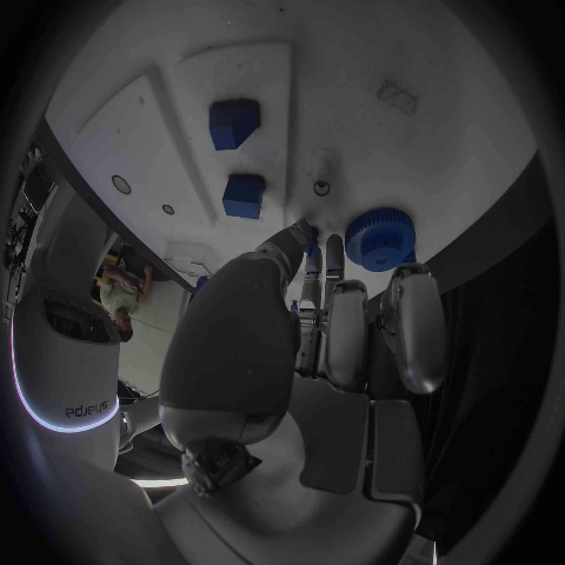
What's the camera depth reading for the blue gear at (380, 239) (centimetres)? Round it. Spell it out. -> Eleven centimetres.
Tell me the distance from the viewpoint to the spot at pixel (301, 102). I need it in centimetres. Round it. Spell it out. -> Six centimetres.
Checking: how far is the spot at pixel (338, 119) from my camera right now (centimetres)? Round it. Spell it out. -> Six centimetres.
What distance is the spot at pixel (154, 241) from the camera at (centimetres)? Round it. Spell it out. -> Twenty centimetres.
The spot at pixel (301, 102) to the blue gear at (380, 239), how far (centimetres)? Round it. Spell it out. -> Nine centimetres.
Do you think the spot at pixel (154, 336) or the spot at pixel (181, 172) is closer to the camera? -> The spot at pixel (181, 172).
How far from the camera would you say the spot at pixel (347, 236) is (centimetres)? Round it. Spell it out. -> Thirteen centimetres.
